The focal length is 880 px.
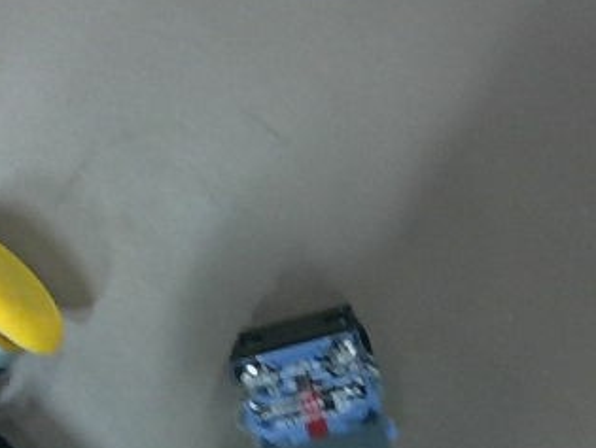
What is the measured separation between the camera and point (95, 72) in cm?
23.2

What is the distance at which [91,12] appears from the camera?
9.06 inches

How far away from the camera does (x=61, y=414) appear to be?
0.804ft

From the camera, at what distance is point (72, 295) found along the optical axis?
0.788 feet

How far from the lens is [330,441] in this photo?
0.708ft

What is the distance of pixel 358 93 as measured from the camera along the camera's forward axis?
0.761 ft

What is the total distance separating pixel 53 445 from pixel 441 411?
0.110 metres

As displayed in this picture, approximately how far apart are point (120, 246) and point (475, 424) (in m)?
0.110

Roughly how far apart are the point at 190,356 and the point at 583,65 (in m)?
0.131

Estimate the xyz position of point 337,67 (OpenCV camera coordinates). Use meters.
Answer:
(0.010, -0.041, 0.231)

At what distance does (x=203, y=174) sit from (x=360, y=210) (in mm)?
43

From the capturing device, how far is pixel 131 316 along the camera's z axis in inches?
9.48

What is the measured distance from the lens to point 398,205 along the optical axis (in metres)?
0.236

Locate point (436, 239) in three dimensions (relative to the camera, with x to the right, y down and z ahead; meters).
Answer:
(0.037, 0.004, 0.237)

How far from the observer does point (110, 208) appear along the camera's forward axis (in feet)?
0.776

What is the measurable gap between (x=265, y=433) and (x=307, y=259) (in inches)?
1.92

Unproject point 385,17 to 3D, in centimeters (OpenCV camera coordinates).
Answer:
(2.3, -5.3, 23.0)

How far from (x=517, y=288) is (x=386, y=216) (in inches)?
1.61
